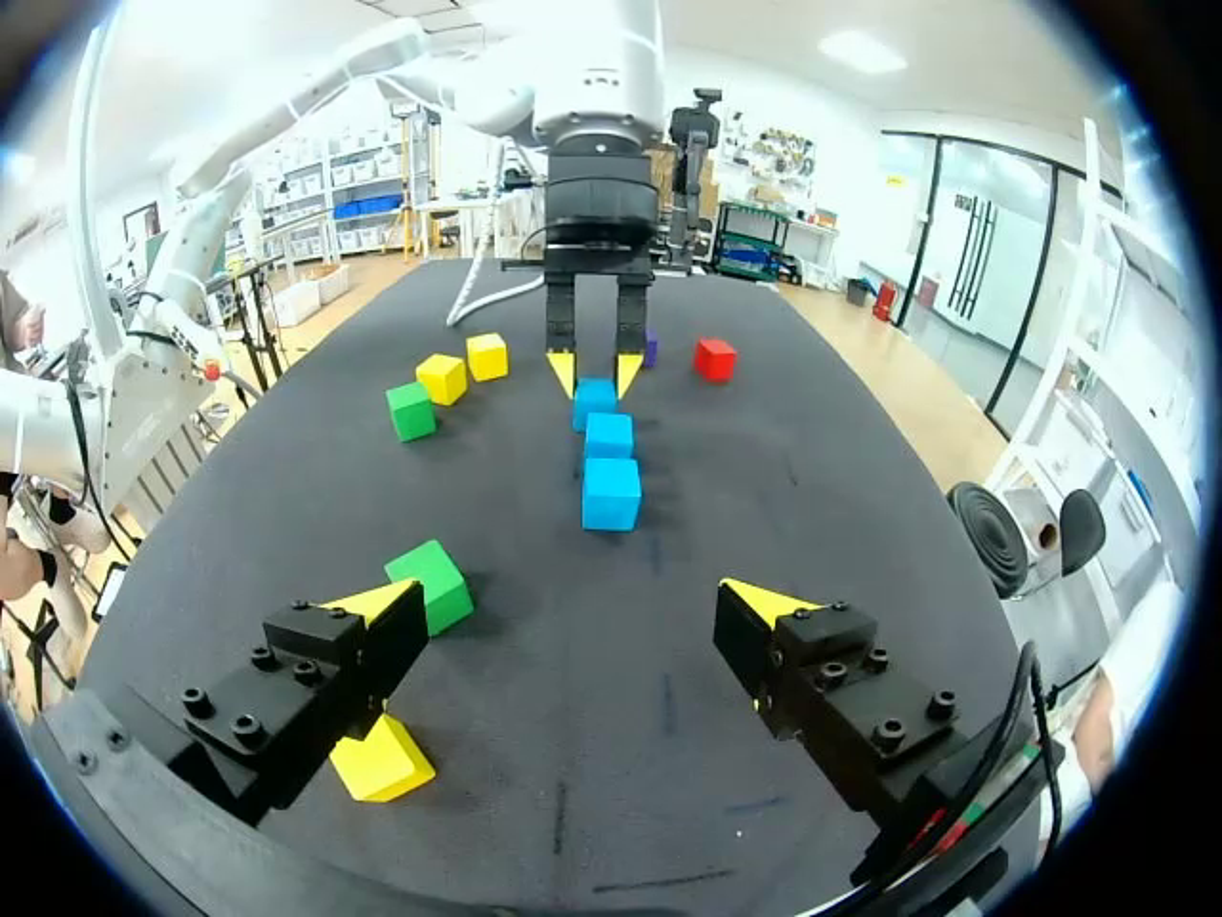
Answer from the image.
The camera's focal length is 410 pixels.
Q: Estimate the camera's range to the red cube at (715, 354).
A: The camera is 0.362 m from the red cube at (715, 354).
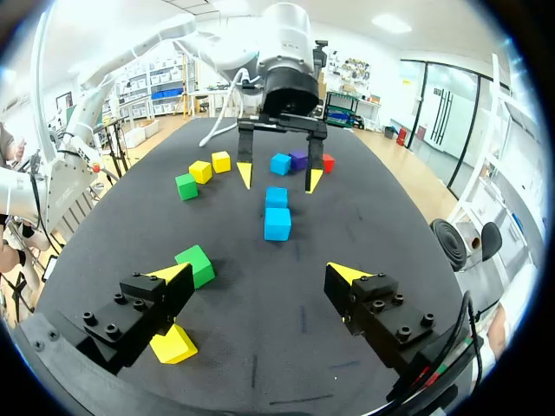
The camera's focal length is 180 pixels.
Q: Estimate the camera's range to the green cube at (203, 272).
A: The camera is 0.164 m from the green cube at (203, 272).
